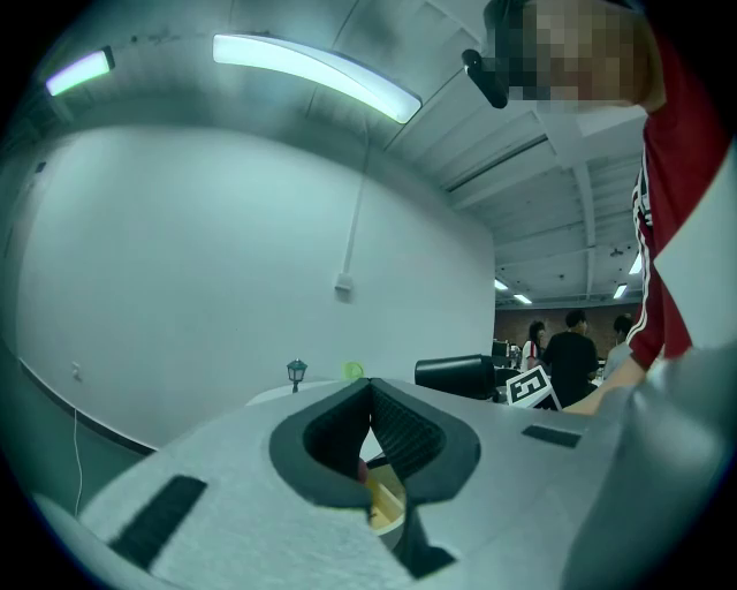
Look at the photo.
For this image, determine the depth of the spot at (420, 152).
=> 1.308m
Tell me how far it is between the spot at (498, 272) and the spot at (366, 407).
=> 4.839m
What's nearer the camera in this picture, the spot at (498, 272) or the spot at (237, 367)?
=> the spot at (237, 367)
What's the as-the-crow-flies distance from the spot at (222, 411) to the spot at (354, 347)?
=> 0.857m
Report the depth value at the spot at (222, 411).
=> 0.664m
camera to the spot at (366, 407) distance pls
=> 0.098m
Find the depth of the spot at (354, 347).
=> 1.051m
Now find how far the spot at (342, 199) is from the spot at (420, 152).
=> 0.953m
